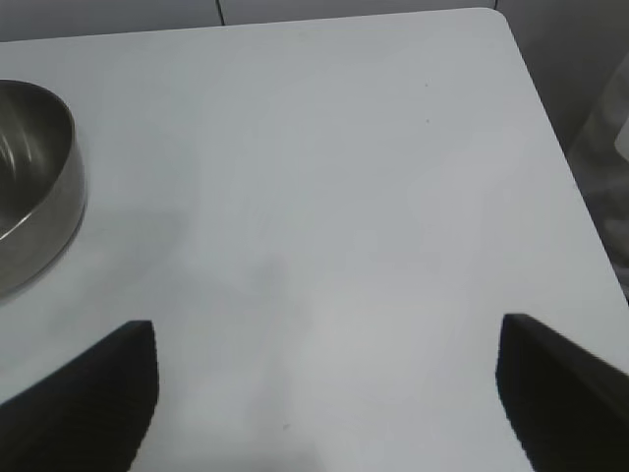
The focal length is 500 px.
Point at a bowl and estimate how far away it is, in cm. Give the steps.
Position in the image: (35, 174)
Edges: (42, 88), (42, 268)
Size in the image = 268 − 88 = 180 px
Physical size ≈ 14.6 cm
Depth = focal length × physical size ÷ size in the image = 500 × 14.6 ÷ 180 = 40.6 cm
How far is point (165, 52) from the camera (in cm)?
58.3
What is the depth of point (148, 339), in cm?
11.6
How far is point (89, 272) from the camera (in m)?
0.39
